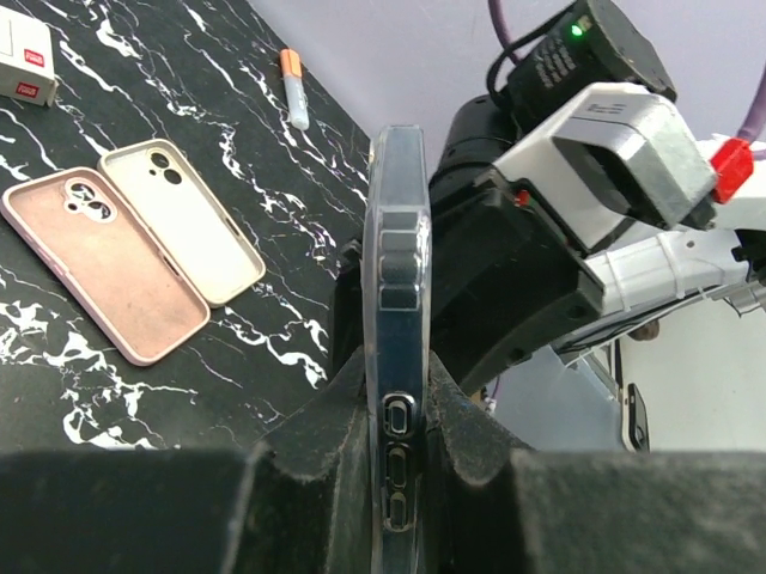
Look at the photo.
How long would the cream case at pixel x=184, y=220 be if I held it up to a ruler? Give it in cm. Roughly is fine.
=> roughly 15 cm
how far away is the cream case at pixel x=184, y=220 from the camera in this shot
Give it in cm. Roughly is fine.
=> roughly 44 cm
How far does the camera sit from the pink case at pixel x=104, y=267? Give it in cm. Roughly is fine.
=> roughly 38 cm
